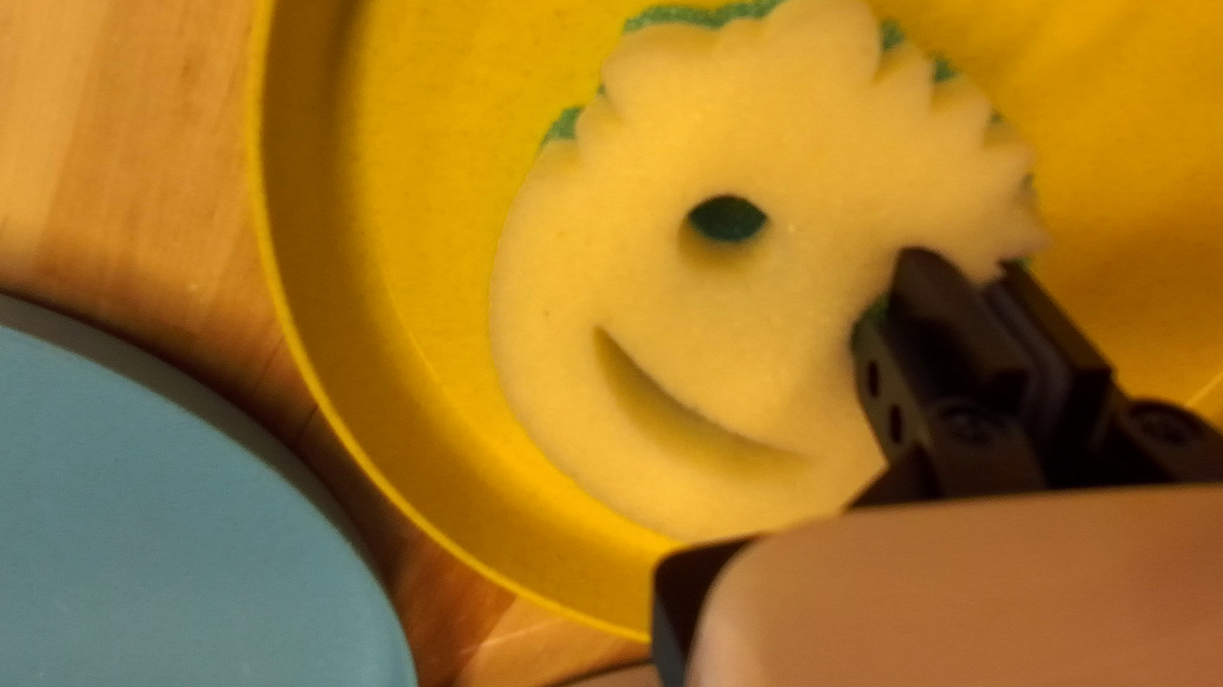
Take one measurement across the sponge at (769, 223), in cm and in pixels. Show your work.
Physical size ≈ 9.6 cm
Edges: (583, 487), (901, 38)
Size in the image = √((901 - 583)² + (487 - 38)²) = 550 px
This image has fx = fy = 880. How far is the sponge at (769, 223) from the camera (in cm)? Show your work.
Distance = focal length · physical size / size in the image = 880 · 9.6 / 550 = 15.4 cm
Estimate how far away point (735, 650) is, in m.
0.070
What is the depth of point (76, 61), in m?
0.168
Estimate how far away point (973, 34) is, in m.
0.173
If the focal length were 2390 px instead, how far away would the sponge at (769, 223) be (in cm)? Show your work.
Distance = focal length · physical size / size in the image = 2390 · 9.6 / 550 = 41.7 cm
